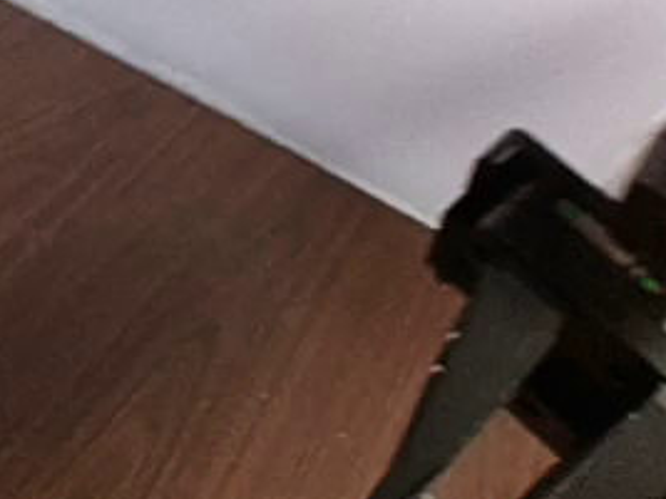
1. how far away is the surface at [411, 269] from the camera in this shot
(A) 106 cm
(B) 68 cm
B
2. The surface at [627, 70] — depth?
(A) 16 cm
(B) 26 cm
(C) 65 cm
(D) 41 cm
C
3. Could you estimate how far the surface at [408, 23] is from the camera?
(A) 69 cm
(B) 128 cm
(C) 37 cm
(D) 20 cm
A
4. If you measured straight from the surface at [408, 23] to the surface at [627, 70] with a ruler, what would you get?
(A) 37 cm
(B) 10 cm
(C) 19 cm
(D) 5 cm
C
5. What's the distance to the surface at [214, 202] from the camera position?
(A) 42 cm
(B) 64 cm
B
6. For this image, determine the depth of the surface at [31, 440].
(A) 154 cm
(B) 292 cm
(C) 81 cm
(D) 43 cm
D
7. how much behind the surface at [632, 26] is the surface at [118, 28]
(A) 30 cm
(B) 14 cm
B
